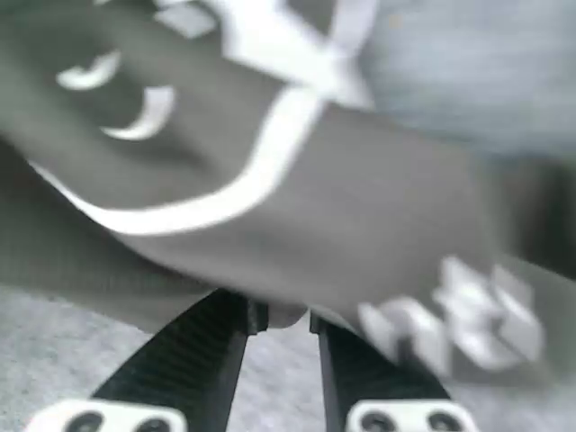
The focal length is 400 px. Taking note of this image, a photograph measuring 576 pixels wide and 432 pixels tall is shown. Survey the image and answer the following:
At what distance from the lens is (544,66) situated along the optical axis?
109 mm

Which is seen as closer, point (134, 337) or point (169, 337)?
point (169, 337)

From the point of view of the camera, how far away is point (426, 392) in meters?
0.084

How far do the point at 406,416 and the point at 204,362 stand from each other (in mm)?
44

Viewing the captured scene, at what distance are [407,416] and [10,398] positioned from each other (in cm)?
17.9

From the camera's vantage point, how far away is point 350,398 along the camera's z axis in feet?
0.268

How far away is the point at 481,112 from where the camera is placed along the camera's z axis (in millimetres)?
115

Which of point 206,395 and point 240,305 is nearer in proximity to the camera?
point 206,395

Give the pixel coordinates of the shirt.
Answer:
(297, 207)

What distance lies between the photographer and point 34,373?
0.167m

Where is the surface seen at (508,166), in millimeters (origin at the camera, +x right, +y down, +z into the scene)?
(61, -15, 118)

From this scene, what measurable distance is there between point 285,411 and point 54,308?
0.101m

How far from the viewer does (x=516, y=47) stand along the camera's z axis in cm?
10.7

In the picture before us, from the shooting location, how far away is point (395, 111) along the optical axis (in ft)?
0.378

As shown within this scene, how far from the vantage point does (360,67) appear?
0.110 meters

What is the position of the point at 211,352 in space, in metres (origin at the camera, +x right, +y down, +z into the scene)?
(-0.020, 0.032, 0.095)

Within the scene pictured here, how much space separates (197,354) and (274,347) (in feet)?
0.226
